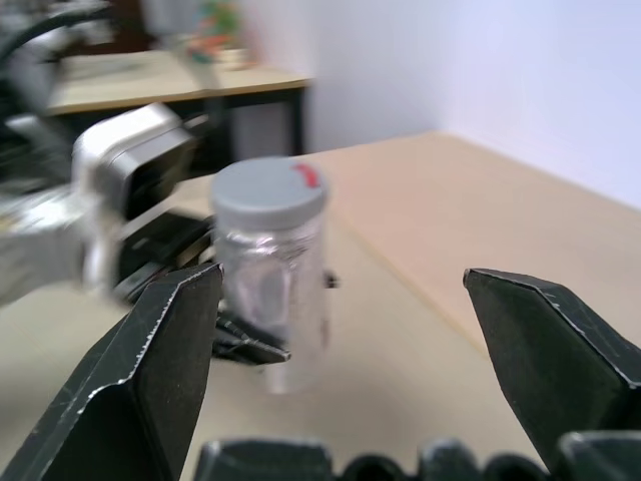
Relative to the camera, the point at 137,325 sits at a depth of 7 cm.
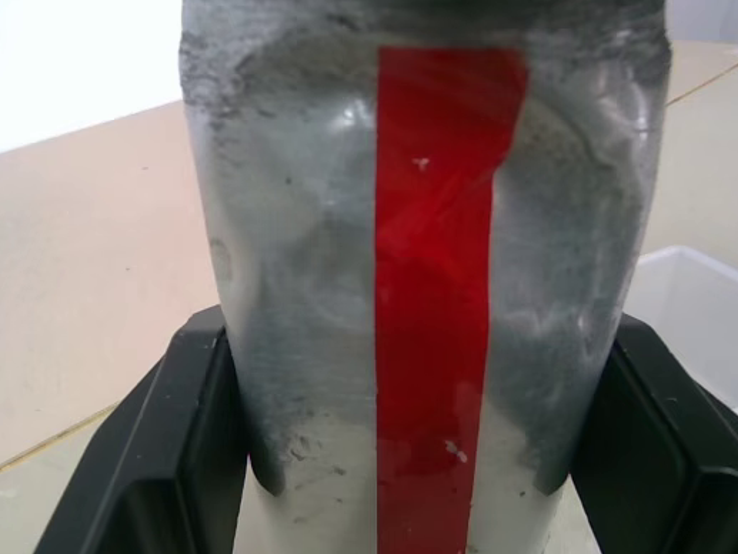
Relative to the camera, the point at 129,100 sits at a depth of 63 cm.
